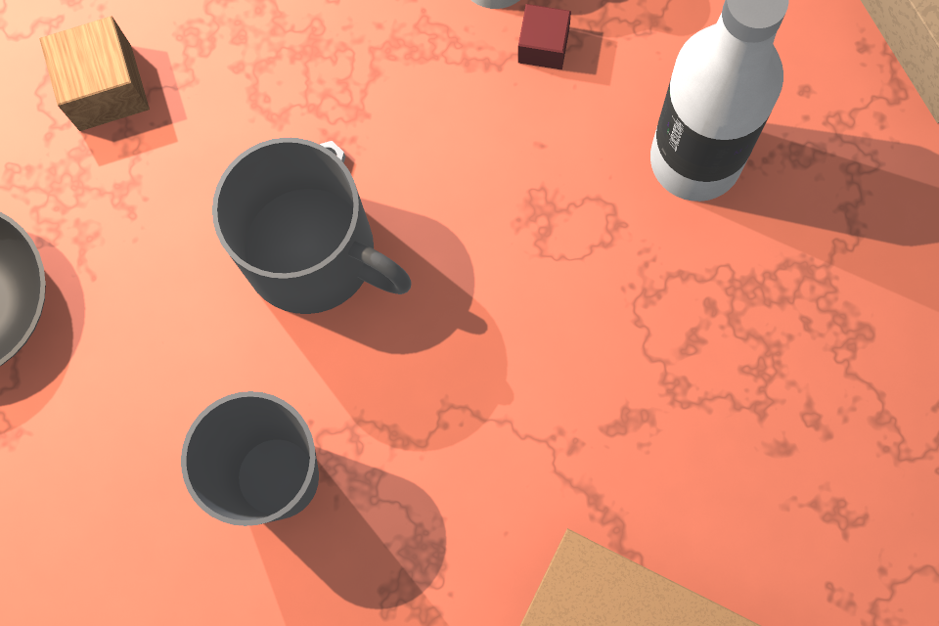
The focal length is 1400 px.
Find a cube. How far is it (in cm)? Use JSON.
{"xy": [94, 73], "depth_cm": 88.2}
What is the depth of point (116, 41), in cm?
88.7
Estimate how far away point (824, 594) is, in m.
0.845
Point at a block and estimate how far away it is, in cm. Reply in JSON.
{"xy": [544, 36], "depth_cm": 89.9}
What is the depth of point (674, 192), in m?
0.899
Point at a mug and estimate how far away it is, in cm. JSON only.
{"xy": [299, 227], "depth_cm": 90.2}
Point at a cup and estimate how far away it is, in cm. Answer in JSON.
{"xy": [249, 460], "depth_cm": 86.9}
